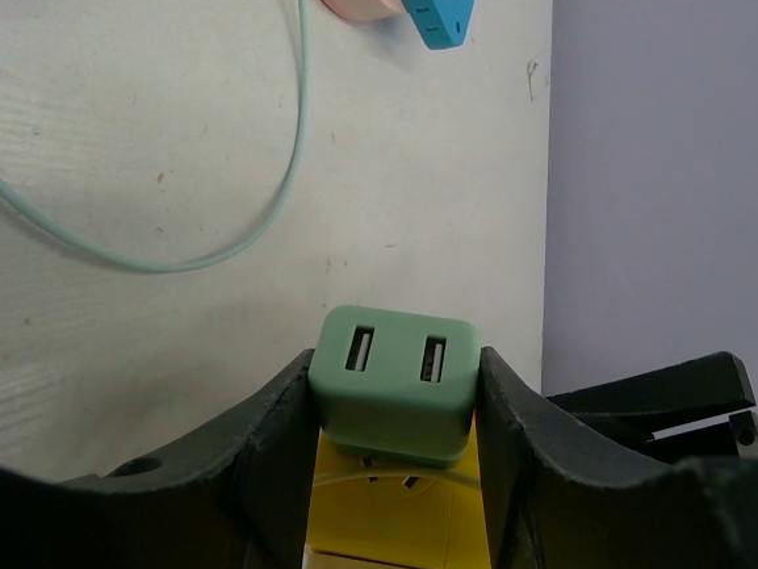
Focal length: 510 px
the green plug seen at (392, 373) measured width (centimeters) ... 3.9
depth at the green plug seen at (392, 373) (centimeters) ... 12.0
